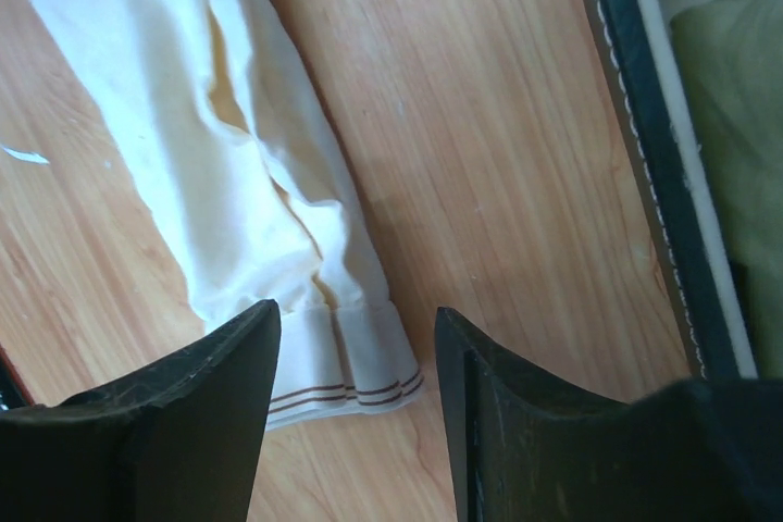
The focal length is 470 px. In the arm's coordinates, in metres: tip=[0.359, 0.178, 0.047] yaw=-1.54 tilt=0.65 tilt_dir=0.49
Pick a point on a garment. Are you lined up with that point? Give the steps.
Garment: at (187, 67)
Spot straight below the gripper: (362, 306)
Gap right in the picture ≈ -0.062 m
Gap up in the picture ≈ 0.077 m
Picture right, in the arm's axes = (cos(yaw), sin(yaw)) = (cos(-1.54), sin(-1.54)) = (0.031, -1.000)
Picture up, in the arm's axes = (-sin(yaw), cos(yaw)) = (1.000, 0.031)
Move = gap right × picture right + gap up × picture up = -0.062 × (0.031, -1.000) + 0.077 × (1.000, 0.031) = (0.075, 0.064) m
Target = tip + move = (0.359, 0.178) + (0.075, 0.064) = (0.434, 0.242) m
Distance to move = √(0.075² + 0.064²) = 0.099 m
Lined up (within 0.02 m)? 0.099 ≥ 0.02, so no
